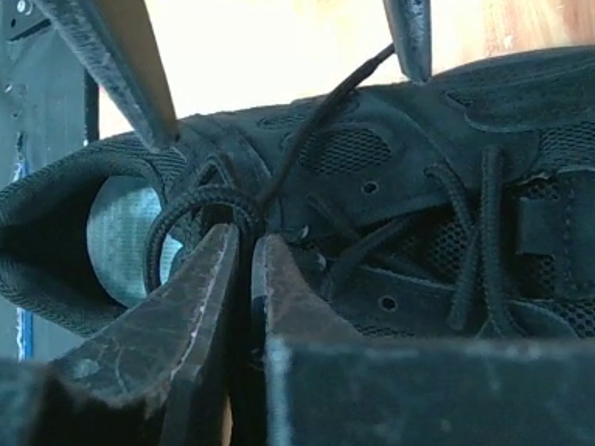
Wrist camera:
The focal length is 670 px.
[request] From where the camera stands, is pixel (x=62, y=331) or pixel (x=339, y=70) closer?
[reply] Pixel (x=339, y=70)
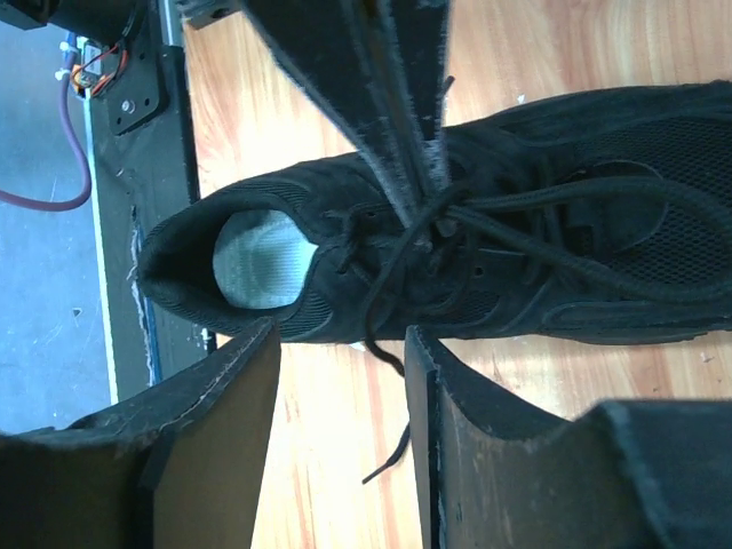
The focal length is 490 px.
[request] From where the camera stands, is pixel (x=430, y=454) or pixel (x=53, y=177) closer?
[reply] Pixel (x=430, y=454)
